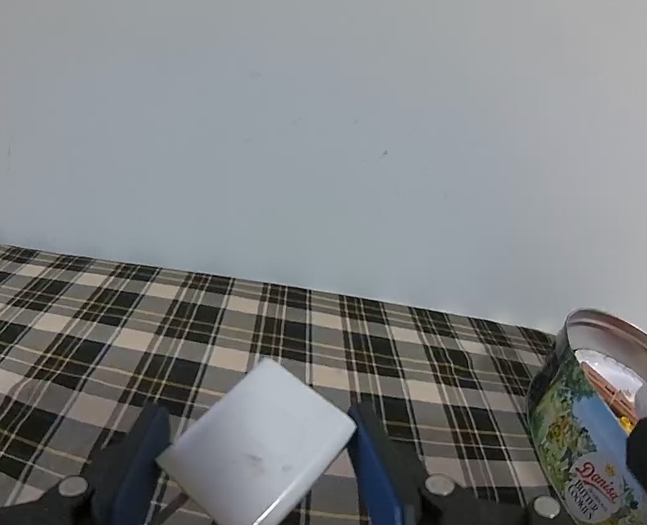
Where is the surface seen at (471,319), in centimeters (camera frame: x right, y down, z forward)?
(15.7, 5.5, 38.2)

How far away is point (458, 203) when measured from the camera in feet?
1.120

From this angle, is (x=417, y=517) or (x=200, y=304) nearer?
(x=417, y=517)

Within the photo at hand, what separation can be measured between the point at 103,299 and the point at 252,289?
130mm

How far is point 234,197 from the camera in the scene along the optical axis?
1.075ft

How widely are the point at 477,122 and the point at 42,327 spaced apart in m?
0.393

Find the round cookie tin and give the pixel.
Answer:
(594, 488)

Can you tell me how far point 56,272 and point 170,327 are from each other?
0.142m

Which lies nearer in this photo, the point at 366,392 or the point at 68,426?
the point at 68,426

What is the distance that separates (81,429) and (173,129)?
0.818 feet

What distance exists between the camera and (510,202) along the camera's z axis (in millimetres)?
342

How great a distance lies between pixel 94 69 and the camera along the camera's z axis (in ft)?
0.882

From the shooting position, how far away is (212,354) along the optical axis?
245mm

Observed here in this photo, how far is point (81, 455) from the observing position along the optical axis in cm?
14.3

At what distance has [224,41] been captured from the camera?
0.275 meters

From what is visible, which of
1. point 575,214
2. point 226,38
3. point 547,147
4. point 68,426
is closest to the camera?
point 68,426

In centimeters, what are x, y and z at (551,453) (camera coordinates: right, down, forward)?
(16.1, 11.8, 20.3)

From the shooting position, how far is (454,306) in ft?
1.256
